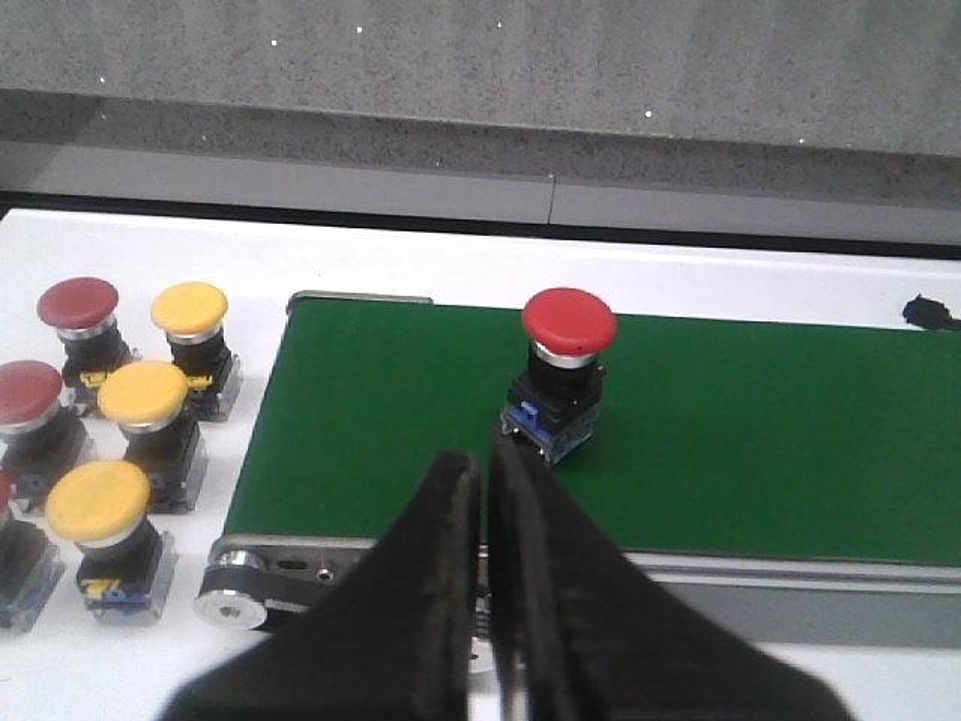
**Question:** Taking image rows numbered from the top, is the row of the yellow button at [101, 496] minus the row of the red button at [565, 319] positive or negative? Format: JSON
**Answer:** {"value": "positive"}

**Question:** From the camera's perspective, is 'to the left of the red button at [565, 319]' a wrong description of where the yellow button at [101, 496] is? Format: JSON
**Answer:** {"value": "no"}

**Question:** Counting items across the picture from one side, which side, right or left, should you count from for the red cap at [32, 383] to be counted after the red button at [565, 319]? Format: JSON
**Answer:** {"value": "right"}

**Question:** Which way, right or left, is the wrong direction to pan the camera to centre the red cap at [32, 383]? Format: JSON
**Answer:** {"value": "right"}

